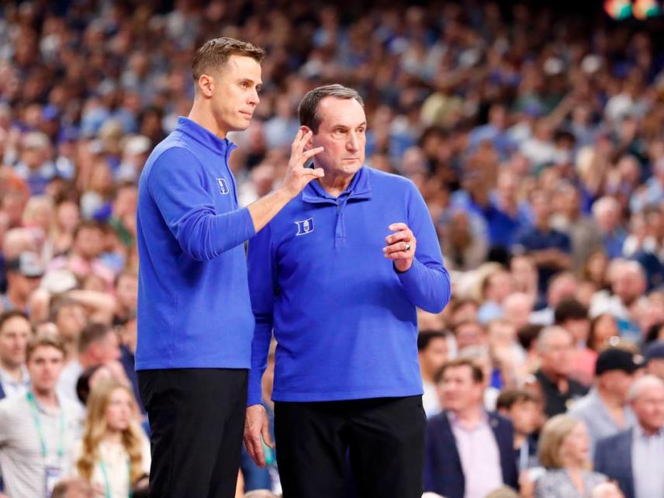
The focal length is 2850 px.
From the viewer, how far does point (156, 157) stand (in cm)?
791

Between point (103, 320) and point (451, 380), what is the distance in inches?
95.3

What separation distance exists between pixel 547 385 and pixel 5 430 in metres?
4.82

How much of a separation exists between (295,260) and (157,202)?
26.2 inches

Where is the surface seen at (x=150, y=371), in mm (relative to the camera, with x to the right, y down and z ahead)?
(-496, 333, 7772)

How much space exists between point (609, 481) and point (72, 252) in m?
6.81

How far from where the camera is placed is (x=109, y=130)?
95.5ft

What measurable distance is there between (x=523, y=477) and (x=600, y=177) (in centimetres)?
1407

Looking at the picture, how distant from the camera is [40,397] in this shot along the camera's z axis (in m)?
14.2

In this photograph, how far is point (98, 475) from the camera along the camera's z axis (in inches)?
527

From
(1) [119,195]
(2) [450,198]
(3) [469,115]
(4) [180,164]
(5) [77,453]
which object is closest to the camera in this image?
(4) [180,164]

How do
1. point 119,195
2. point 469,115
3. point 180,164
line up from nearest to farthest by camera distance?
point 180,164
point 119,195
point 469,115

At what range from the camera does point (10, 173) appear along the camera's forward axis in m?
23.7

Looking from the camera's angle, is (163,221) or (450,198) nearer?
(163,221)

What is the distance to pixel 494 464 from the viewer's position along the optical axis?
48.6 feet

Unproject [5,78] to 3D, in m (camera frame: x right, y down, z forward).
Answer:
(-3.76, -1.96, 32.71)

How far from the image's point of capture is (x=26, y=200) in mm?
23008

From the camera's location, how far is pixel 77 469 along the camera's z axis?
44.0 ft

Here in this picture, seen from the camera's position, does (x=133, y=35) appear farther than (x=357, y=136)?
Yes

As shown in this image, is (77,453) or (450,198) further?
(450,198)

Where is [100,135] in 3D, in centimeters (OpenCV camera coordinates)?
(-241, -118, 2968)

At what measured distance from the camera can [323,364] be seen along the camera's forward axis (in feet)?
26.7

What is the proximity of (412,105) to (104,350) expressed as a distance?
17088mm
